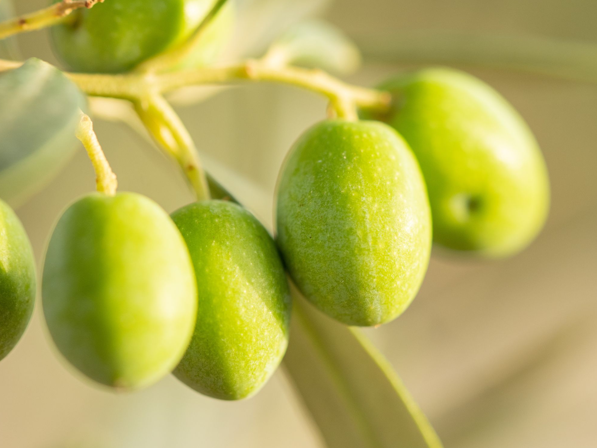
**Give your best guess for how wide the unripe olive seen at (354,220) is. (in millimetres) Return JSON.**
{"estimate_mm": 14}

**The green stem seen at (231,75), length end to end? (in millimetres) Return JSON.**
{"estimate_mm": 35}

